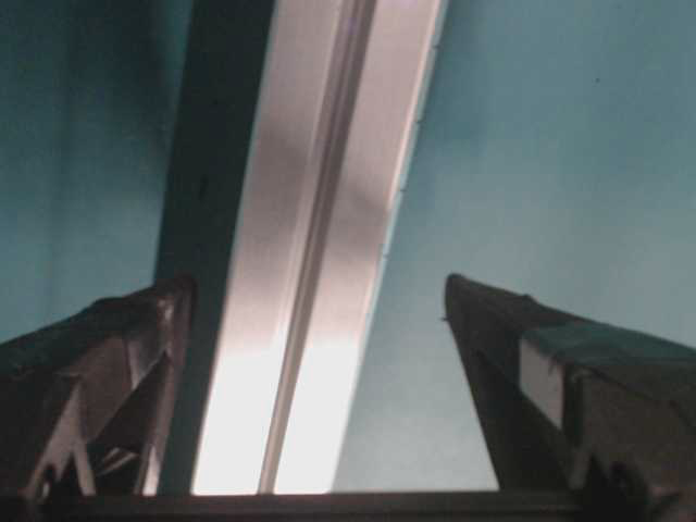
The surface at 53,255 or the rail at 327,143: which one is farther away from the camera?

surface at 53,255

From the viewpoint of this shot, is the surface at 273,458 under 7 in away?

yes

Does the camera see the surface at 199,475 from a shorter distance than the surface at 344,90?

no

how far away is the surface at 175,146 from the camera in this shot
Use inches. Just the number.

7.0

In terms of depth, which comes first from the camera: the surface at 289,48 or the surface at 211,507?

surface at 211,507

